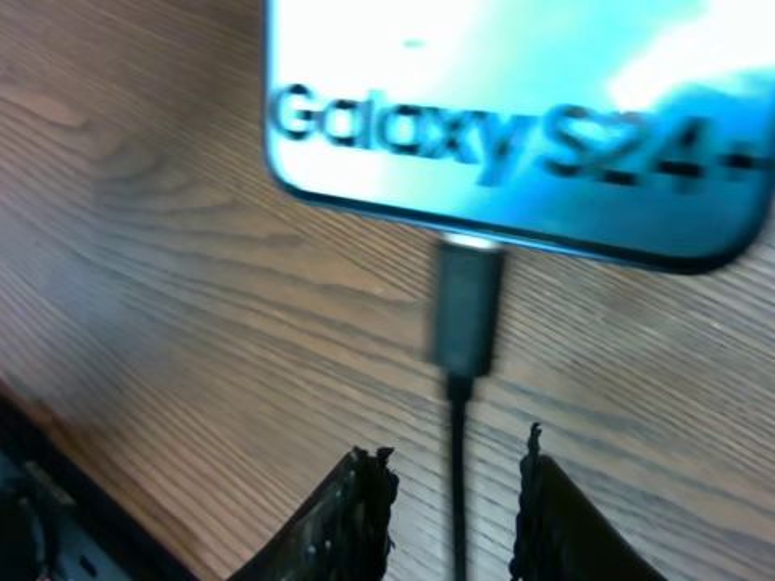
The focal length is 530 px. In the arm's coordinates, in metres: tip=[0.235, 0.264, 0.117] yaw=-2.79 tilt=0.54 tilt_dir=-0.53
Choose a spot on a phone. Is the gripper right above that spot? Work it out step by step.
Phone: pixel (567, 126)
Where the gripper would land: (572, 368)
Offset right in the picture ~ 0.023 m
Offset up in the picture ~ 0.055 m
Picture right, in the arm's axes = (cos(yaw), sin(yaw)) = (cos(-2.79), sin(-2.79)) = (-0.939, -0.344)
Picture up, in the arm's axes = (-sin(yaw), cos(yaw)) = (0.344, -0.939)
Move = offset right * picture right + offset up * picture up = 0.023 * (-0.939, -0.344) + 0.055 * (0.344, -0.939) = (-0.003, -0.060) m
Goal = tip + move = (0.235, 0.264) + (-0.003, -0.060) = (0.232, 0.204) m
Length of the move = sqrt((-0.003)**2 + (-0.060)**2) = 0.060 m
Lined up (within 0.02 m)? 0.060 >= 0.02, so no
